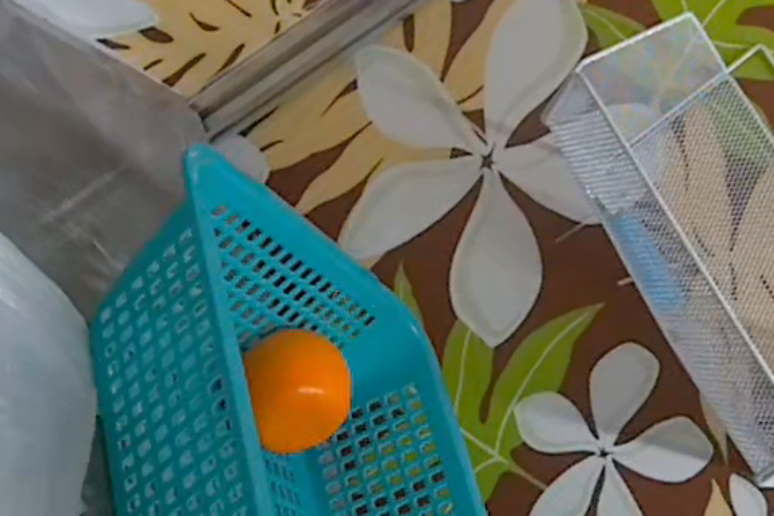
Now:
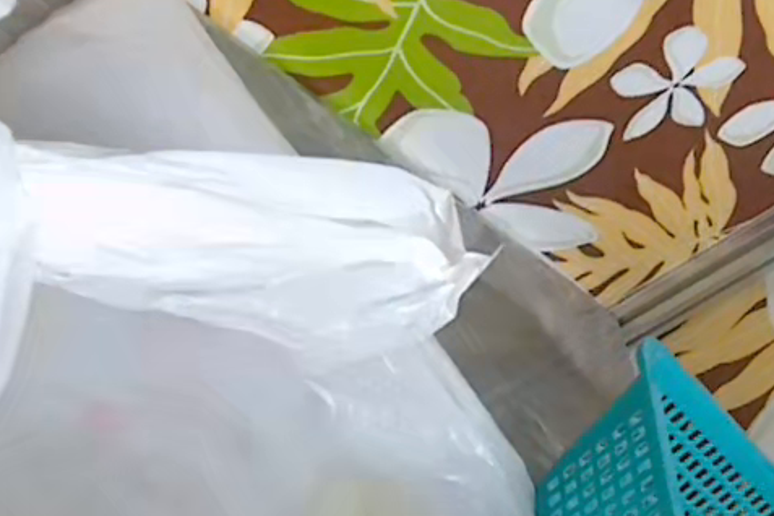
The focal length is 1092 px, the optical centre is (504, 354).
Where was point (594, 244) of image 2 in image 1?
[158, 27]
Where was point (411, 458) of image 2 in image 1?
out of view
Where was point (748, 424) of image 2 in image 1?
[341, 217]
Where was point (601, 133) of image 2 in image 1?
out of view
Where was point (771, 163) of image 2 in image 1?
out of view
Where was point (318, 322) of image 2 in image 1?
out of view
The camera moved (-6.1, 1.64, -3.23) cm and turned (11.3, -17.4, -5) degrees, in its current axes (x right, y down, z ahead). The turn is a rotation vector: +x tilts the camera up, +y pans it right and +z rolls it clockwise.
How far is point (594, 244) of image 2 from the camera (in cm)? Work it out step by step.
In image 1: (158, 27)
Lens distortion: small, but non-square pixels can throw off triangulation
Estimated depth ~ 90.7 cm
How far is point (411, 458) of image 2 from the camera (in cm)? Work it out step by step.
In image 1: out of view, so can't triangulate
Estimated depth ~ 53.2 cm
